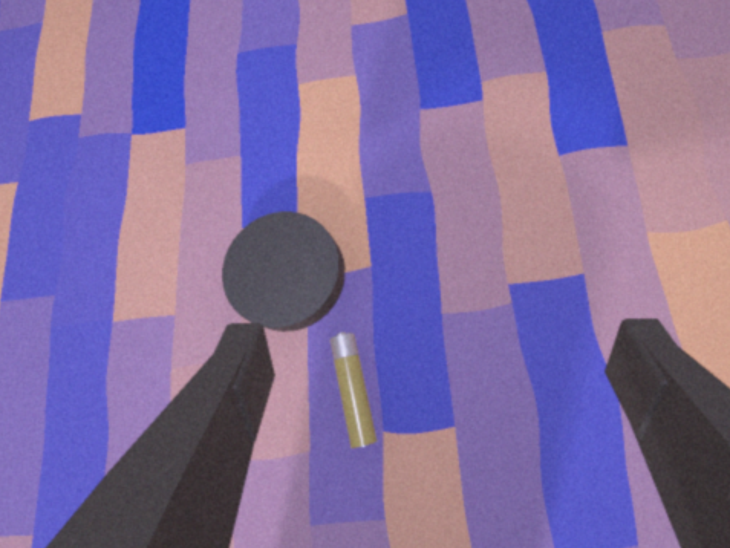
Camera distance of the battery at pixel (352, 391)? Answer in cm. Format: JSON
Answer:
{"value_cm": 18.0}
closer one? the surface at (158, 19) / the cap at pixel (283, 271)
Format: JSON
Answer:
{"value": "cap at pixel (283, 271)"}
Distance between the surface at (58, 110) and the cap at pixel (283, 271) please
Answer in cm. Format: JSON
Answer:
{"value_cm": 17.0}
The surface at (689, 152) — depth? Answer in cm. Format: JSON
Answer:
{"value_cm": 18.9}
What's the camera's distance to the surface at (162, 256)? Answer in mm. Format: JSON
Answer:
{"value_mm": 224}
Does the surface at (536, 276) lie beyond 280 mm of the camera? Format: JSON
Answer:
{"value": false}
